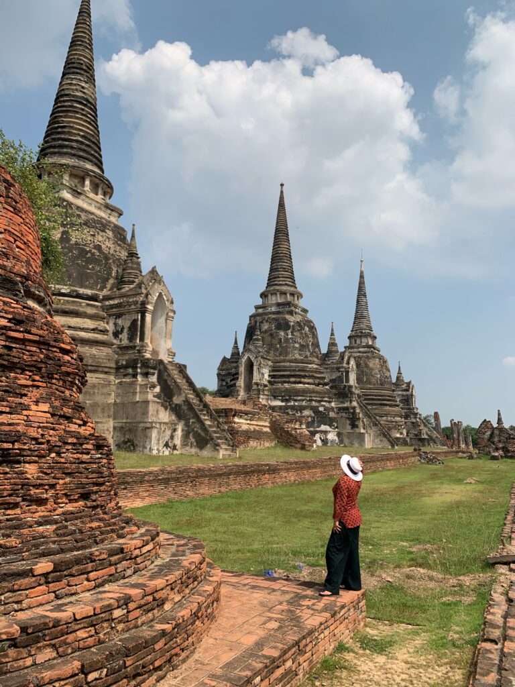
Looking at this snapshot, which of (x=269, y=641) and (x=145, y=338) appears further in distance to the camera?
(x=145, y=338)

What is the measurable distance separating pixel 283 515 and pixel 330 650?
5.77 m

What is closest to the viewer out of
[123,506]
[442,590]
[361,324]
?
[442,590]

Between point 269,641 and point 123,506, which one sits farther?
point 123,506

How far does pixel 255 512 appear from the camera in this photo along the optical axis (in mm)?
10539

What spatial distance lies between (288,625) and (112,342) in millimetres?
13144

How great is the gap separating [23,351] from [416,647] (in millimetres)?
4148

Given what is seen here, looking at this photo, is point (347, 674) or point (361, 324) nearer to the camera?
point (347, 674)

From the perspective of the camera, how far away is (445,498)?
13086 millimetres

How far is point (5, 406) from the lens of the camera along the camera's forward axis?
4.28 m

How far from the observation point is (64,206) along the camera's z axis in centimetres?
1658

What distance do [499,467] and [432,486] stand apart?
9.56 m

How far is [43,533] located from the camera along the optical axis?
398 cm

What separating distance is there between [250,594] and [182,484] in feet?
21.3

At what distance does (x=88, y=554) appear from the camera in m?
3.86

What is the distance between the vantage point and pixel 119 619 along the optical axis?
3.55 m

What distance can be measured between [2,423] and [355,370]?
100 feet

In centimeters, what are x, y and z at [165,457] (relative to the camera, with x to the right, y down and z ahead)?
(-235, 294, 1404)

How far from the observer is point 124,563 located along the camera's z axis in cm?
416

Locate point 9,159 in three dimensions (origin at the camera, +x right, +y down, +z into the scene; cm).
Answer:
(-536, -397, 1179)

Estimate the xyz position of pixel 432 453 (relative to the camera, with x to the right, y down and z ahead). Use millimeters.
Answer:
(8997, 5681, 28156)

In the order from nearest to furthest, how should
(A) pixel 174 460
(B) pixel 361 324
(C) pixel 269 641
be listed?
(C) pixel 269 641 → (A) pixel 174 460 → (B) pixel 361 324

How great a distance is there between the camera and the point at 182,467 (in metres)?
11.6
